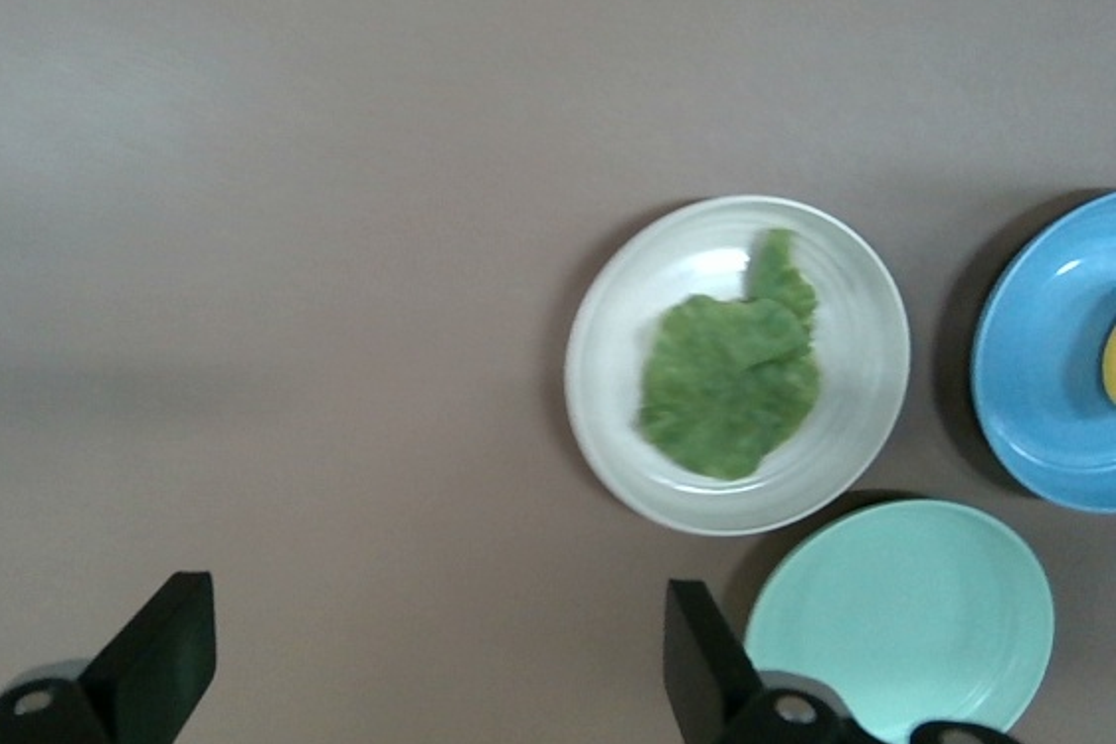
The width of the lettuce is 11.5 cm.
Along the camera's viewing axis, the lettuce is 43.5 cm out.
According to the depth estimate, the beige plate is 43.3 cm from the camera.
